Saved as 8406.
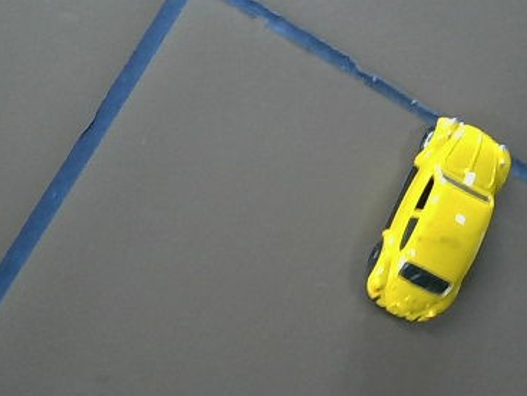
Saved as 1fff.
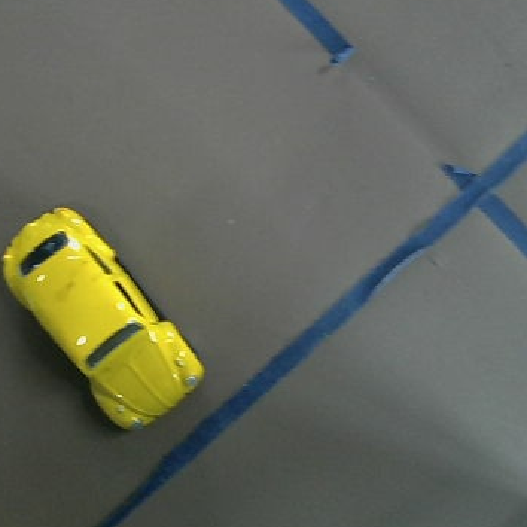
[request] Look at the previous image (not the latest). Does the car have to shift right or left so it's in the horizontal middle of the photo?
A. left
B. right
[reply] A
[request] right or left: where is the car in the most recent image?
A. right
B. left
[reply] B
